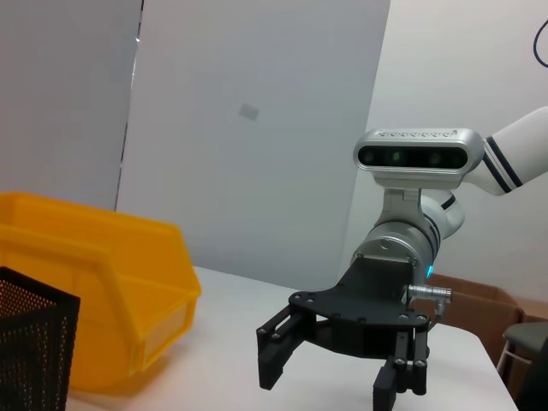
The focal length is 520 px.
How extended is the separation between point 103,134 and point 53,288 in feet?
1.739

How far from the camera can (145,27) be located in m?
0.854

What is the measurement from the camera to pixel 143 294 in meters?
0.516

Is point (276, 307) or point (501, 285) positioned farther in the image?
point (501, 285)

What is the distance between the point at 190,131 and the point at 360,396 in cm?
53.8

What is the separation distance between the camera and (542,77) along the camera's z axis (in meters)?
2.583

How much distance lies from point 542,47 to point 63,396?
9.237ft

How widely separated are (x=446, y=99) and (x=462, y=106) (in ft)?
0.287

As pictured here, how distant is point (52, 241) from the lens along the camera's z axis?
39.2cm

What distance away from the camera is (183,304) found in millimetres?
485

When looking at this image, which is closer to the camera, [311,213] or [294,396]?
[294,396]

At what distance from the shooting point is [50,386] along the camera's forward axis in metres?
0.303

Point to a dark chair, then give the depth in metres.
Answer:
(524, 342), 2.041 metres

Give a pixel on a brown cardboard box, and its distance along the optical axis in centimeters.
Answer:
(475,304), 246.4 centimeters

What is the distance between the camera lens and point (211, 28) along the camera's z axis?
0.858 metres

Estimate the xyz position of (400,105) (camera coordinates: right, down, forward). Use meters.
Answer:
(0.658, -0.510, 2.610)

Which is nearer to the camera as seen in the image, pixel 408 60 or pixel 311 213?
pixel 311 213

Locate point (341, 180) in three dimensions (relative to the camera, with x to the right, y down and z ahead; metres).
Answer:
(0.126, -0.048, 0.899)

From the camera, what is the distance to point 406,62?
258.2 centimetres
